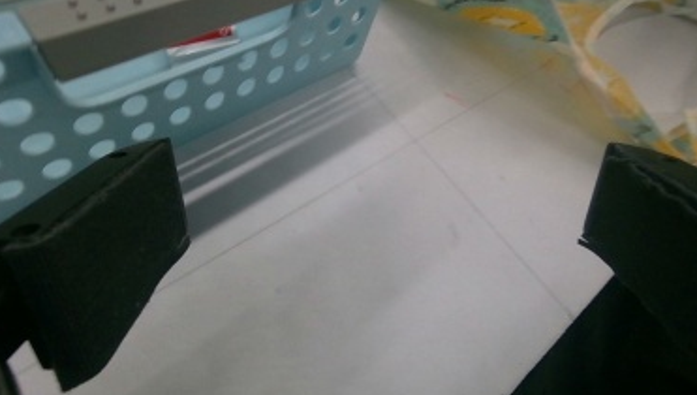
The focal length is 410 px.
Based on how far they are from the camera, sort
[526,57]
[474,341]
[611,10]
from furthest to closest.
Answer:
[611,10] > [526,57] > [474,341]

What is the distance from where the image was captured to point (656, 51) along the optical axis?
11.40 inches

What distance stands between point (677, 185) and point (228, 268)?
13.9cm

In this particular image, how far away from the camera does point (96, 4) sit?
0.308 feet

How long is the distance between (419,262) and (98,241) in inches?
5.22

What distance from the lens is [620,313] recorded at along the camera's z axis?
0.180m

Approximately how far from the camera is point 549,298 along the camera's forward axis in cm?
18.0

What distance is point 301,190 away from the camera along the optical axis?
0.590 ft

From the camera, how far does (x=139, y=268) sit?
0.074m

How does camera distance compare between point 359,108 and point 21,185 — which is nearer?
point 21,185

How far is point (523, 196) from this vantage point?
204 millimetres

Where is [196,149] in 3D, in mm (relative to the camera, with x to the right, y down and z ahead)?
(-66, -21, 178)

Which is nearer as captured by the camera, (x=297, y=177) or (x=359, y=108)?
(x=297, y=177)

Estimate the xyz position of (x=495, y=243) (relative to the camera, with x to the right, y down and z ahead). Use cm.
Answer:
(6.8, 2.1, 18.7)

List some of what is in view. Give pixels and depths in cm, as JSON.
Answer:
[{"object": "fruit-print bag", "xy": [504, 19], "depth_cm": 22.6}, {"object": "blue basket", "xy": [241, 87], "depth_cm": 17.0}, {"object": "grey bar", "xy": [164, 10], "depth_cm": 10.0}]

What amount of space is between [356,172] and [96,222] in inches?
5.30

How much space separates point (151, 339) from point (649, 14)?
0.400 meters

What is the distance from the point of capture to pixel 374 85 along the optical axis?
0.219m
